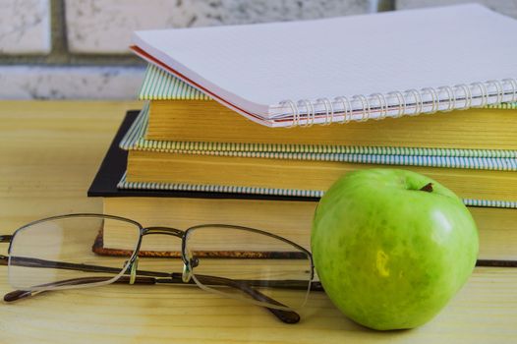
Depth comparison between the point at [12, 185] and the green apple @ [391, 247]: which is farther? The point at [12, 185].
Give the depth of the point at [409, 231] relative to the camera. 56.1 centimetres.
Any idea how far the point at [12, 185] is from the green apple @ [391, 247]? 27.8 centimetres.
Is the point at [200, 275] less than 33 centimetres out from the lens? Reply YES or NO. NO.
